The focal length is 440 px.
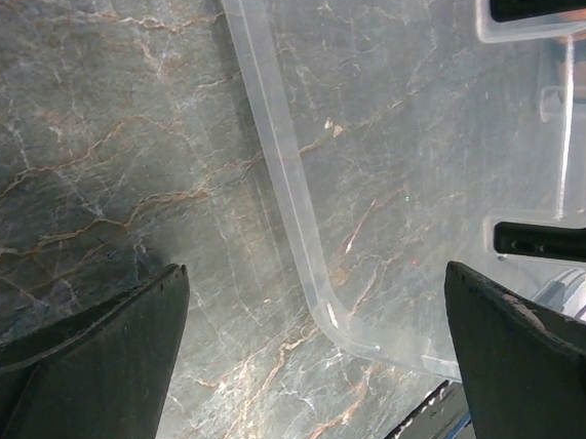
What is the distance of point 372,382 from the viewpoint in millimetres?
271

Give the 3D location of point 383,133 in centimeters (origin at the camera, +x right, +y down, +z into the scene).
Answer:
(4.7, -4.5, 22.8)

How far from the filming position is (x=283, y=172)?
0.18 meters

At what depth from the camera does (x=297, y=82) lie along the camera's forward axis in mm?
180

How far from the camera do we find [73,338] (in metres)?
0.09

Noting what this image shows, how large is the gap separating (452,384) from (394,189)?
0.21 m

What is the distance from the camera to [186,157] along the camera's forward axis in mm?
152

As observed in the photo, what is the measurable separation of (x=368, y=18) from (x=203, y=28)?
9.0 centimetres

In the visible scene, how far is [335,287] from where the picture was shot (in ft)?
0.74

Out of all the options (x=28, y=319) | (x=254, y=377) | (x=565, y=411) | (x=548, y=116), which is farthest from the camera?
(x=548, y=116)

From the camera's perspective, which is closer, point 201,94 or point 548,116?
point 201,94

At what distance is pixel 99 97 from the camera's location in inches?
5.07

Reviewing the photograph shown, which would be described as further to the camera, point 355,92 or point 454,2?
point 454,2

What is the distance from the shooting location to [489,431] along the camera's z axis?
107mm

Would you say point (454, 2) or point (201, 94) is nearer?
point (201, 94)

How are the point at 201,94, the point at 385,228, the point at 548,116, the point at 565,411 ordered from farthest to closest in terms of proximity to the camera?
the point at 548,116
the point at 385,228
the point at 201,94
the point at 565,411

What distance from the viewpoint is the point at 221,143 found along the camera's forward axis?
0.525 feet

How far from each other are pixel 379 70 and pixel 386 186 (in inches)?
2.40

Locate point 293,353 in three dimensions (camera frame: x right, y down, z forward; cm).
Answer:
(0.0, 6.4, 21.2)

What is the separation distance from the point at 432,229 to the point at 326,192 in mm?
113

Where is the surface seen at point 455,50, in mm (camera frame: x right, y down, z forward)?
(99, -103, 264)

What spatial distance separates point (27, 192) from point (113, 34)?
5.0 centimetres

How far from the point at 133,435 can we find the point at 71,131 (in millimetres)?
81
